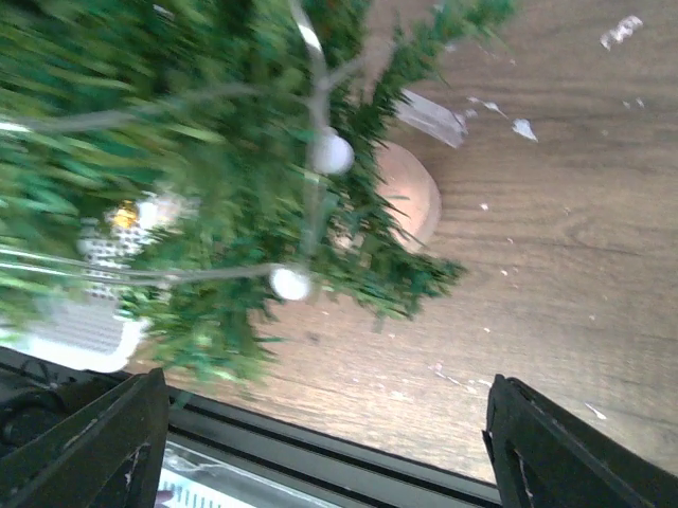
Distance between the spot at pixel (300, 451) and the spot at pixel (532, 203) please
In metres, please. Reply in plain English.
Measured in 3D, the distance from the spot at pixel (300, 451) to the spot at pixel (532, 203) is 0.313 m.
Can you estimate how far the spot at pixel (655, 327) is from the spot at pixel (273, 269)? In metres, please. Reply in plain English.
The distance of the spot at pixel (273, 269) from the spot at pixel (655, 327) is about 0.293 m.
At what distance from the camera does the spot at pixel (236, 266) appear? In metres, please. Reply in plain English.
The range from the camera to the spot at pixel (236, 266) is 0.175 m.
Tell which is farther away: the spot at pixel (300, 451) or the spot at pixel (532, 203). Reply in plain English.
In this photo, of the spot at pixel (300, 451) and the spot at pixel (532, 203), the more distant one is the spot at pixel (300, 451).
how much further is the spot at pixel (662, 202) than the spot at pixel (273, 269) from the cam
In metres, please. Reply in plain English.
The additional distance from the camera to the spot at pixel (662, 202), beyond the spot at pixel (273, 269), is 0.140 m.
